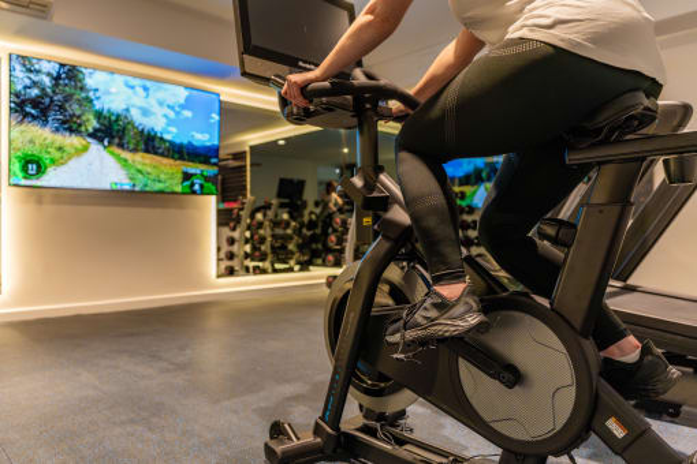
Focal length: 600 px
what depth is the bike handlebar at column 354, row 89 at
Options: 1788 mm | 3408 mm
1788 mm

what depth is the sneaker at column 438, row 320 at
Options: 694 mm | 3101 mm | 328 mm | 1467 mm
1467 mm

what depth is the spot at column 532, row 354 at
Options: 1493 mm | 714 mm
1493 mm

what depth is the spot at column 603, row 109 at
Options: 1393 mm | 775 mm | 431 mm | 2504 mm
1393 mm

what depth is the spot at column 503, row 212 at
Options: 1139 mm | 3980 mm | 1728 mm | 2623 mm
1728 mm

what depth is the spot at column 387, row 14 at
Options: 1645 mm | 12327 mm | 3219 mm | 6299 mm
1645 mm

